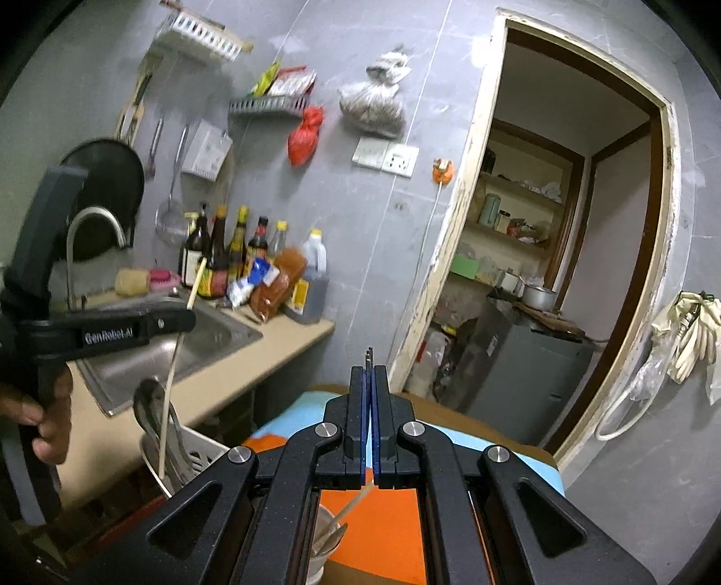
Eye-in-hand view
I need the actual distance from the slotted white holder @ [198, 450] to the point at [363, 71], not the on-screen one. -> about 970 mm
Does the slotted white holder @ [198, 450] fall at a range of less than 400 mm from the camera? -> yep
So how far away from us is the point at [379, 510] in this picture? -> about 280 mm
